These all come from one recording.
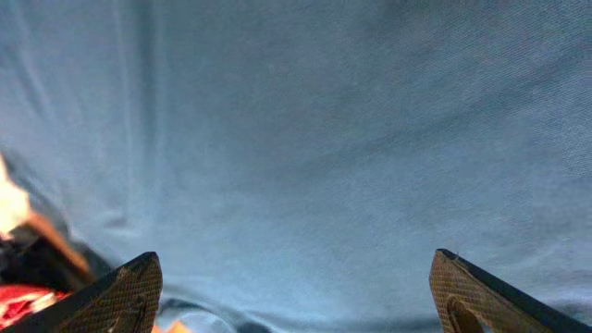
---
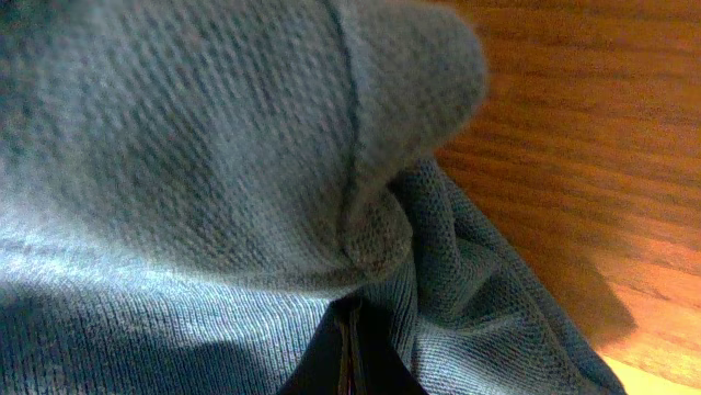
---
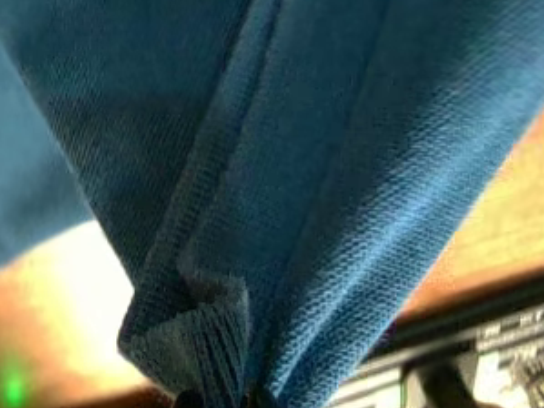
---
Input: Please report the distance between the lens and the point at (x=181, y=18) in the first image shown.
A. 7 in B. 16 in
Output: A. 7 in
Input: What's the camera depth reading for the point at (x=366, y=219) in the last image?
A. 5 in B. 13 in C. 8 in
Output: A. 5 in
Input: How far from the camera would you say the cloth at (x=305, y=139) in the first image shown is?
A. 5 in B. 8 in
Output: B. 8 in
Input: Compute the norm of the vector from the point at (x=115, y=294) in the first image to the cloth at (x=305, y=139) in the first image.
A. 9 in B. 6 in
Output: B. 6 in
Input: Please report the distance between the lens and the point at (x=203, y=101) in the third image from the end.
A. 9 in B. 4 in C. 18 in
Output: A. 9 in
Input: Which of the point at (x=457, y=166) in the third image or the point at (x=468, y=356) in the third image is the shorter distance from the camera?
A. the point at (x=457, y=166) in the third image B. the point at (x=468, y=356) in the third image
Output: A. the point at (x=457, y=166) in the third image
